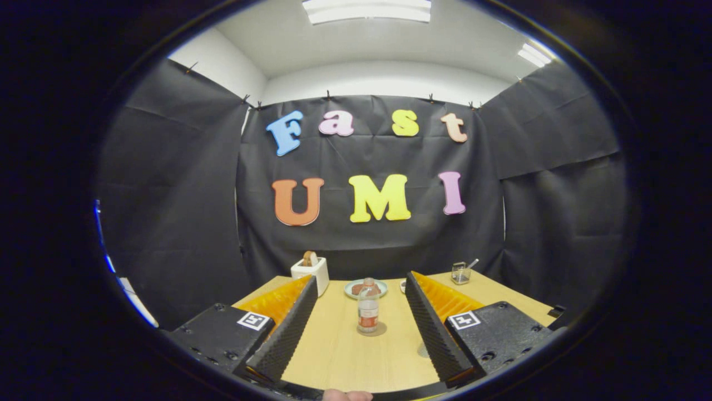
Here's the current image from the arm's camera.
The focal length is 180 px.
In terms of distance from the camera, does point (237, 216) exceed point (421, 96)? (Y/N)
N
What's the distance from my viewpoint to point (500, 278)?
Somewhere near 95.7 cm.
I need to know which of point (371, 73) and point (376, 269) is farther from the camera.
Point (371, 73), it's more distant.
Depth estimate for point (358, 275), please.
Depth: 96.3 cm.
Can you tell if point (493, 162) is more than 80 cm away from the camera? (Y/N)
Y
How much is the distance from point (358, 275) to point (371, 73)?
My estimate is 198.3 cm.
How distant is point (493, 162) from point (237, 216)?
I'd say 186.2 cm.
